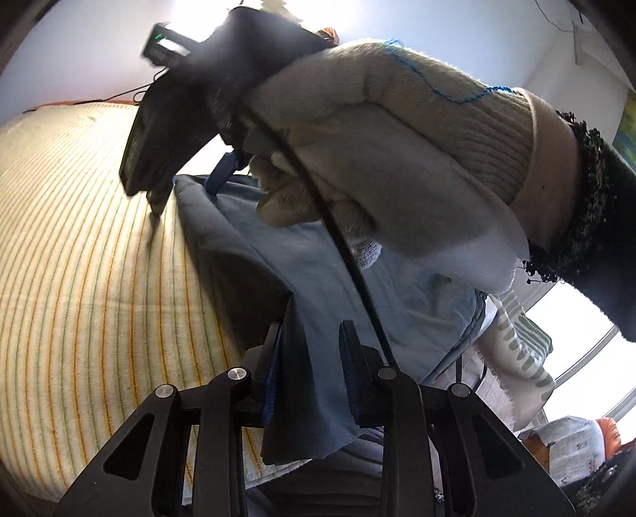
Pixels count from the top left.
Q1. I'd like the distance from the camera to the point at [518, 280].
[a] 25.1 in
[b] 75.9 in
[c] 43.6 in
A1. [c] 43.6 in

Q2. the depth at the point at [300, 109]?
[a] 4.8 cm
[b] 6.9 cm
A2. [b] 6.9 cm

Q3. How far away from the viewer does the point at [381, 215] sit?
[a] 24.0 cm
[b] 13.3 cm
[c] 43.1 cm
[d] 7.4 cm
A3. [d] 7.4 cm

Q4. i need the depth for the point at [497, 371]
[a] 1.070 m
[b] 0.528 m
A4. [b] 0.528 m

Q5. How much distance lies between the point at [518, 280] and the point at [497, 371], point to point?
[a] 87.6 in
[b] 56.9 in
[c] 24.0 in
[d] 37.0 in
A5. [d] 37.0 in

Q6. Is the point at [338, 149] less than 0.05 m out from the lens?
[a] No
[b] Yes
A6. [a] No

